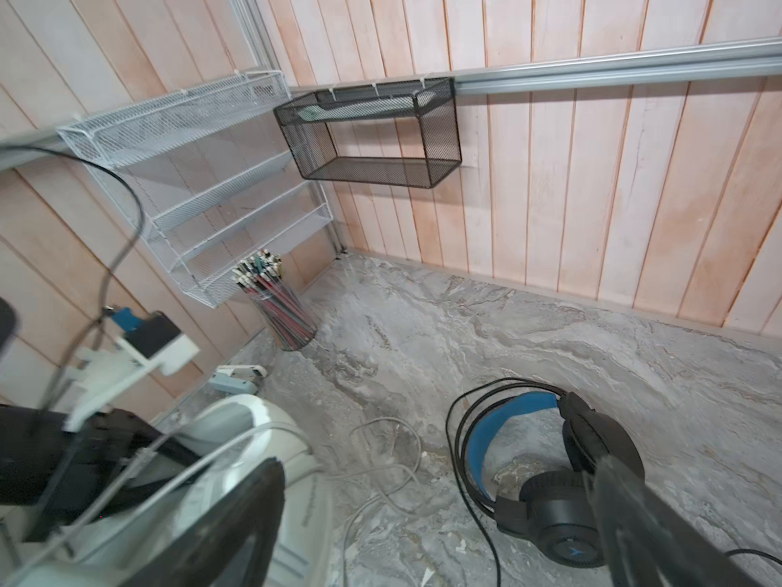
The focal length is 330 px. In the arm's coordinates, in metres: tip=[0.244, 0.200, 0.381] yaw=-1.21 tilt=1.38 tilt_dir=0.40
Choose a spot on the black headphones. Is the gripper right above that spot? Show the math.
Black headphones: pixel (549, 508)
Going straight down, the gripper lands: below the picture
Gap right in the picture ≈ 0.065 m
Gap up in the picture ≈ 0.087 m
Picture right, in the arm's axes = (cos(yaw), sin(yaw)) = (cos(-1.21), sin(-1.21)) = (0.353, -0.936)
Picture up, in the arm's axes = (-sin(yaw), cos(yaw)) = (0.936, 0.353)
Move = gap right × picture right + gap up × picture up = 0.065 × (0.353, -0.936) + 0.087 × (0.936, 0.353) = (0.104, -0.030) m
Target = tip + move = (0.244, 0.200) + (0.104, -0.030) = (0.348, 0.170) m
Distance to move = √(0.104² + (-0.030)²) = 0.108 m
Lined up (within 0.02 m)? 0.108 ≥ 0.02, so no
